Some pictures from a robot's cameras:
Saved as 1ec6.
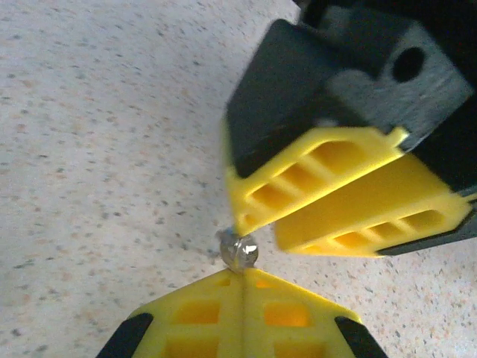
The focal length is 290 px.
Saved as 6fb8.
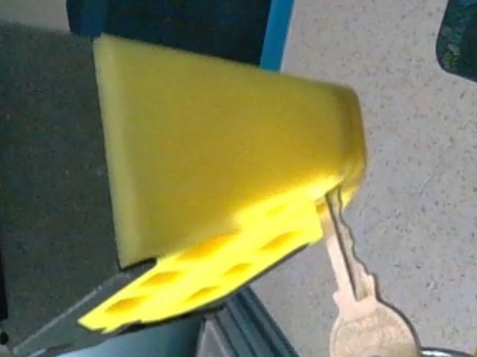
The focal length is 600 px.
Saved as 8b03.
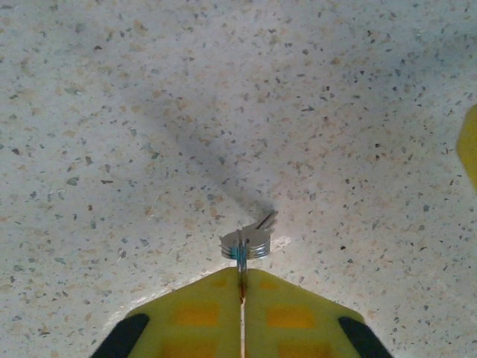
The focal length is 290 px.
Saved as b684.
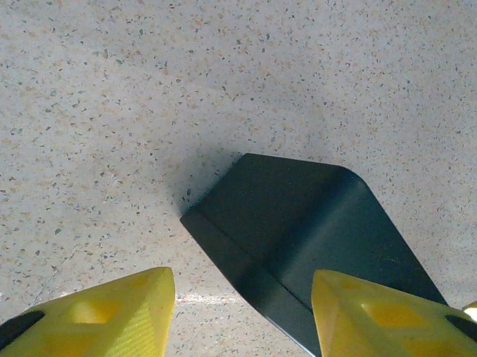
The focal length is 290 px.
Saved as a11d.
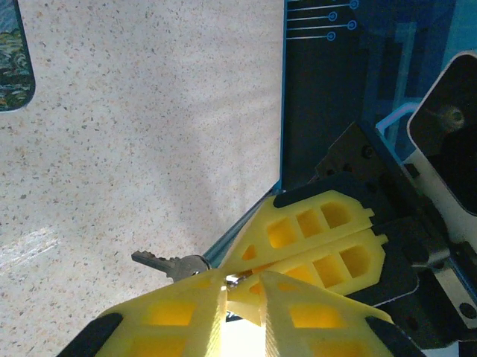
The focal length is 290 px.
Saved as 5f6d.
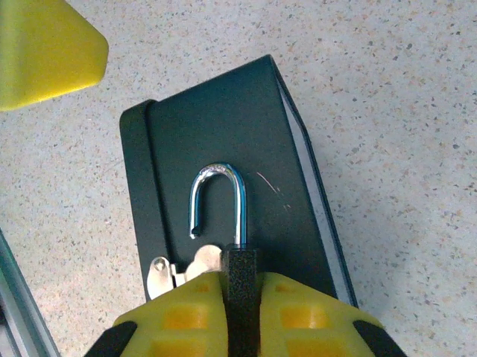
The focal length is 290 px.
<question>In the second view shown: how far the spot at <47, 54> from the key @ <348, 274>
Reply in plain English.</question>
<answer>The distance of the spot at <47, 54> from the key @ <348, 274> is about 6.0 centimeters.</answer>
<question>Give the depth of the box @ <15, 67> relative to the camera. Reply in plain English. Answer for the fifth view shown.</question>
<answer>The box @ <15, 67> has a depth from the camera of 12.9 centimeters.</answer>
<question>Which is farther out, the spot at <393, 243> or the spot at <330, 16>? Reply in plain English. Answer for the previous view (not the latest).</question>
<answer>For the spot at <393, 243> versus the spot at <330, 16>, the deeper object is the spot at <330, 16>.</answer>
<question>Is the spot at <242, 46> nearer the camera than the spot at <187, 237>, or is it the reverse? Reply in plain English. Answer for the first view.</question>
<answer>Looking at the spot at <242, 46> and the spot at <187, 237>, the camera sits closer to the spot at <187, 237>.</answer>
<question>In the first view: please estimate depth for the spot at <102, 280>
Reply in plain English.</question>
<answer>The spot at <102, 280> is at a depth of 13.1 centimeters.</answer>
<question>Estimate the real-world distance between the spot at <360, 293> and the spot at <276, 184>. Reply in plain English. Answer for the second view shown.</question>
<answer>The straight-line distance between the spot at <360, 293> and the spot at <276, 184> is 2.2 centimeters.</answer>
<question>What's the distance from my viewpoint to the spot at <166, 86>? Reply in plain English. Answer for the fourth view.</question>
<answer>From where the picture was taken, the spot at <166, 86> is about 21.2 centimeters away.</answer>
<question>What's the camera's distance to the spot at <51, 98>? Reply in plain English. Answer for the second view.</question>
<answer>The estimated depth of the spot at <51, 98> from the camera is 10.4 centimeters.</answer>
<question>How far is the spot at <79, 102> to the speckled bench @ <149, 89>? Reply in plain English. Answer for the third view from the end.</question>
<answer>distance from the spot at <79, 102> to the speckled bench @ <149, 89> is roughly 4.7 centimeters</answer>
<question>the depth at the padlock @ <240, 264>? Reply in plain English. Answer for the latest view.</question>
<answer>The camera sees the padlock @ <240, 264> at a depth of 7.9 centimeters.</answer>
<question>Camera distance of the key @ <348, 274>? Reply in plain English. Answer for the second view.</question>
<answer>Judging by eye, the key @ <348, 274> is 9.4 centimeters from the camera.</answer>
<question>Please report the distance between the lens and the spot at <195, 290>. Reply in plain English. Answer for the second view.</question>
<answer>The spot at <195, 290> has a depth from the camera of 12.0 centimeters.</answer>
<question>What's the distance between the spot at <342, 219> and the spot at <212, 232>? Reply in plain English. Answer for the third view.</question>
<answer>Between the spot at <342, 219> and the spot at <212, 232>, the distance is 6.1 centimeters.</answer>
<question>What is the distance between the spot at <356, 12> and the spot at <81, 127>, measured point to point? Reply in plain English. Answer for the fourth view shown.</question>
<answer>The distance separating the spot at <356, 12> and the spot at <81, 127> is roughly 25.4 centimeters.</answer>
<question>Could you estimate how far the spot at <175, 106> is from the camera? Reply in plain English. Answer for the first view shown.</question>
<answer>Relative to the camera, the spot at <175, 106> sits at a depth of 17.8 centimeters.</answer>
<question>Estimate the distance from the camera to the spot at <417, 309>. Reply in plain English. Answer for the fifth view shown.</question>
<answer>The spot at <417, 309> lies at roughly 12.5 centimeters from the camera.</answer>
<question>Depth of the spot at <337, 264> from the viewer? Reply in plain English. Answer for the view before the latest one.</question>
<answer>Relative to the camera, the spot at <337, 264> sits at a depth of 10.7 centimeters.</answer>
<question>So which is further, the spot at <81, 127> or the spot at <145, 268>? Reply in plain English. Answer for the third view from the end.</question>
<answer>Comparing the spot at <81, 127> with the spot at <145, 268>, the object at greater depth is the spot at <145, 268>.</answer>
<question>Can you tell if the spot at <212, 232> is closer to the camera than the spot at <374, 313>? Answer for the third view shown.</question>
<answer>Yes.</answer>
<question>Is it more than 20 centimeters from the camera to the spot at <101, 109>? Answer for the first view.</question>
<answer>No.</answer>
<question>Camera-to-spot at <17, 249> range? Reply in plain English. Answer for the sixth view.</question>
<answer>Looking through the camera, the spot at <17, 249> is about 35.4 centimeters away.</answer>
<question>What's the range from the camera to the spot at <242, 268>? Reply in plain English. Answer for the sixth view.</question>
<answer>Seen from the camera, the spot at <242, 268> lies at a depth of 7.9 centimeters.</answer>
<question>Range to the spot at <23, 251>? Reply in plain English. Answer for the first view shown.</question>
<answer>The estimated depth of the spot at <23, 251> from the camera is 12.5 centimeters.</answer>
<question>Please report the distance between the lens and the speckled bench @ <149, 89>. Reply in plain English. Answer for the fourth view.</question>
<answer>Along the camera's viewing axis, the speckled bench @ <149, 89> is 20.8 centimeters out.</answer>
